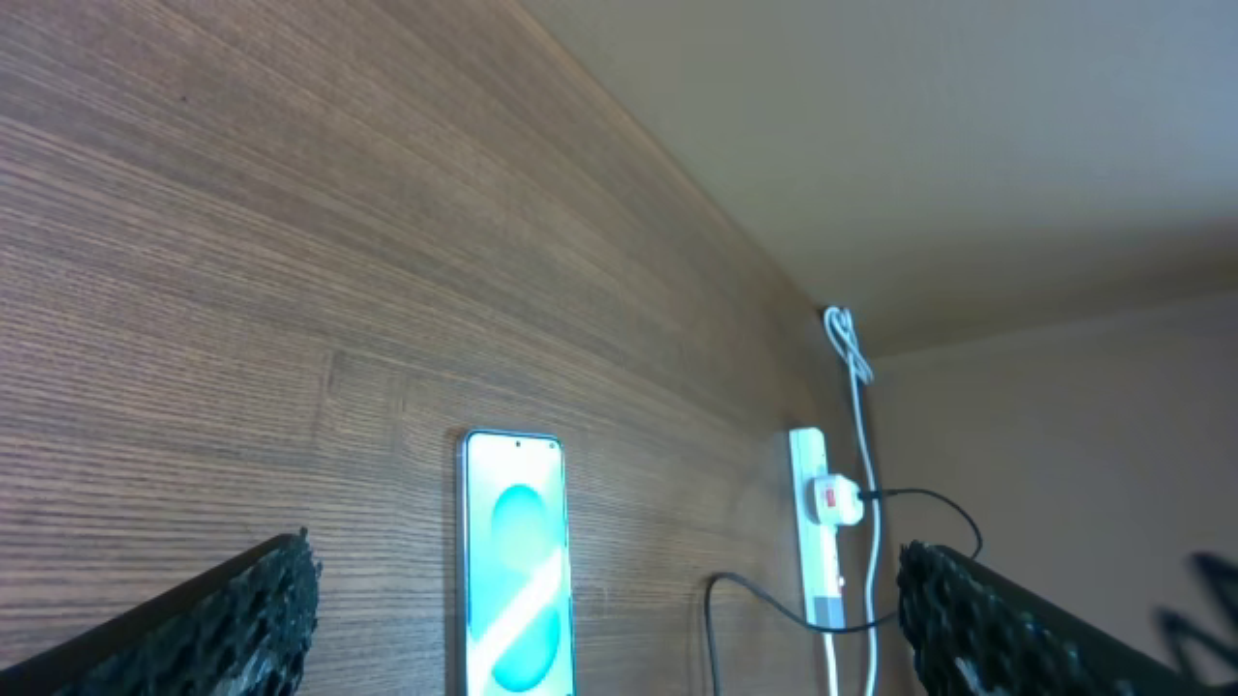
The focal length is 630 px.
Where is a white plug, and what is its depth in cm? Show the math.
Position in the image: (832, 490)
Edges: (833, 474), (839, 524)
Size in pixels = sqrt((839 - 833)^2 + (524 - 474)^2) = 50 px
Real size: about 5.0 cm
Depth = focal length * real size / size in pixels = 630 * 5.0 / 50 = 63.0 cm
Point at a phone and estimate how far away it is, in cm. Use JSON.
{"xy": [513, 573], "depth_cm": 29.9}
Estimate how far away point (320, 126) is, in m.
0.273
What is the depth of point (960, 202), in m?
0.658
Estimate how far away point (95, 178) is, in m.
0.198
